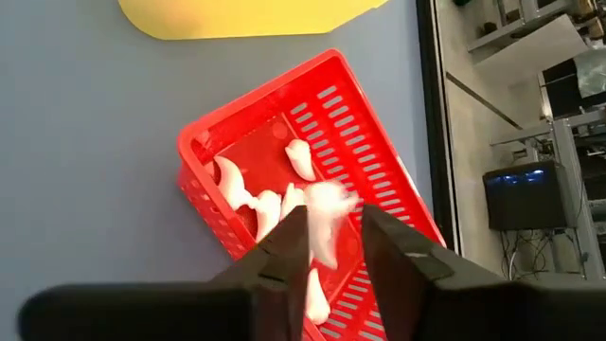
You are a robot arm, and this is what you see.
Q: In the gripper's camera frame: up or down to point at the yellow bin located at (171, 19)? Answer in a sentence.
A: To face the yellow bin head-on, the arm should shift in its camera frame up.
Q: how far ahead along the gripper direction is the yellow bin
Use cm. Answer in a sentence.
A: Depth-wise, along the approach, the yellow bin lies in front of the fingers by 7.1 centimeters.
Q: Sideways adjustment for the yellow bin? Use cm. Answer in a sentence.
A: The off-center distance of the yellow bin from the gripper centerline is 7.5 centimeters to the left.
